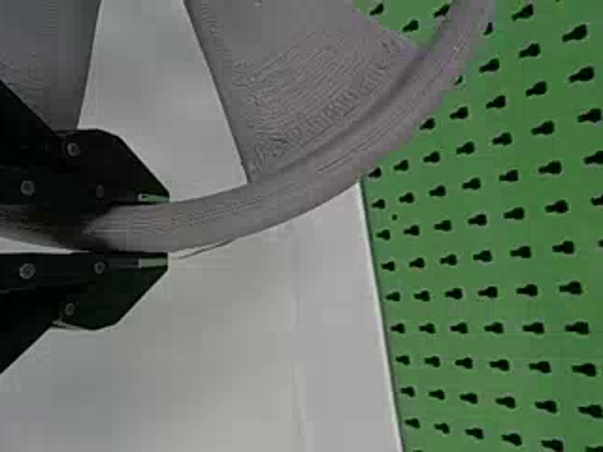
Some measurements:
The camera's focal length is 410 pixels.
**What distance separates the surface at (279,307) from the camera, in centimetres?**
49.1cm or so.

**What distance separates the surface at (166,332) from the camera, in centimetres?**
38.4cm or so.

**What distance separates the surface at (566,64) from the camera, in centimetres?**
46.0cm or so.

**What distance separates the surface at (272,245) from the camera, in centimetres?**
49.6cm or so.

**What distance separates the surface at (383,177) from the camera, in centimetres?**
63.4cm or so.

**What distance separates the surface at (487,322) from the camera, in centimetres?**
53.5cm or so.

